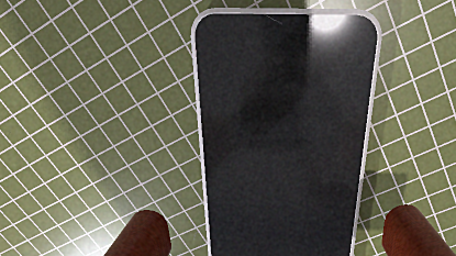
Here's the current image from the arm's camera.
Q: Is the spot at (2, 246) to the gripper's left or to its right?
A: left
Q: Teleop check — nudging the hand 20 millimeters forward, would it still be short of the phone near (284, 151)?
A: Yes
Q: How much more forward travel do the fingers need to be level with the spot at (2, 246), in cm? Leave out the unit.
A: 4.6
